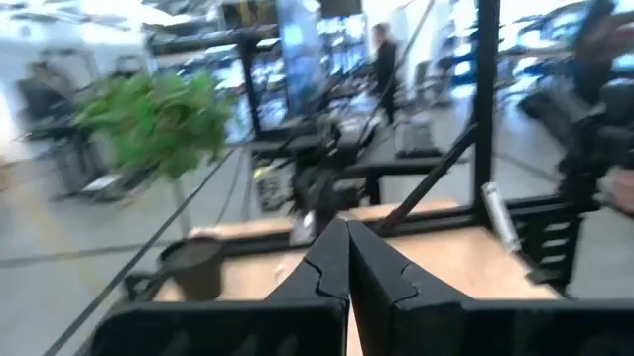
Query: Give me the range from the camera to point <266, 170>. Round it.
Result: 55 cm
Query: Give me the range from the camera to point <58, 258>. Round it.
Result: 261 cm
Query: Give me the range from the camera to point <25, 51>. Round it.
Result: 390 cm
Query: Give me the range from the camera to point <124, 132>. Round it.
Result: 46 cm
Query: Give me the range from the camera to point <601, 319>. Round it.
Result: 4 cm
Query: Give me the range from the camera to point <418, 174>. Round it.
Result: 104 cm
